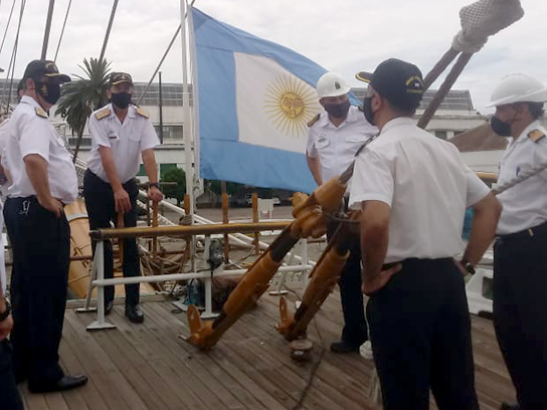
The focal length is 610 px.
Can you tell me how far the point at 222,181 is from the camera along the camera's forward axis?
5.22 meters

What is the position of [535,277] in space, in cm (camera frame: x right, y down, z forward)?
(111, 31, 272)

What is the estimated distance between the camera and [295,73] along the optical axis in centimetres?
584

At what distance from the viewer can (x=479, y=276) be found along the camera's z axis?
491 centimetres

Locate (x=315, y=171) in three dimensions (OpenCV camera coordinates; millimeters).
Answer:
(299, -246, 4493)

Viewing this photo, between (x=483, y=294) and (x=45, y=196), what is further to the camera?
(x=483, y=294)

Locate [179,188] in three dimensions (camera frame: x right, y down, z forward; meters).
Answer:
(-4.96, -0.87, 31.98)

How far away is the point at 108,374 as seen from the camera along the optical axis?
11.2 ft

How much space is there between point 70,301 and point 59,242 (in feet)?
6.67

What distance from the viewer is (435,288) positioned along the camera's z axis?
2.02m

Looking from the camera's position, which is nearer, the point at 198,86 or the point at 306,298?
the point at 306,298

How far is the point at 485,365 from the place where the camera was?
3.65 m

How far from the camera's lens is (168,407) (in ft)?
9.82

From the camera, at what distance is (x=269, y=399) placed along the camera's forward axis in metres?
3.11

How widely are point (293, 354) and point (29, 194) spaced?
1.77 metres

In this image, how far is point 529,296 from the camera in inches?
107

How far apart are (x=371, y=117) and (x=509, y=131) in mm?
1037

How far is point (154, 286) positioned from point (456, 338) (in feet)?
20.6

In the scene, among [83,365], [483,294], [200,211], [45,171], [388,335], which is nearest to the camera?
[388,335]

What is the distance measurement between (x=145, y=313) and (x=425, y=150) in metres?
3.30

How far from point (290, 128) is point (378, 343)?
3.78 meters

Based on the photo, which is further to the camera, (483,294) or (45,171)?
(483,294)

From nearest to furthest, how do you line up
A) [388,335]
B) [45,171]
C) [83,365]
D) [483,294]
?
[388,335], [45,171], [83,365], [483,294]
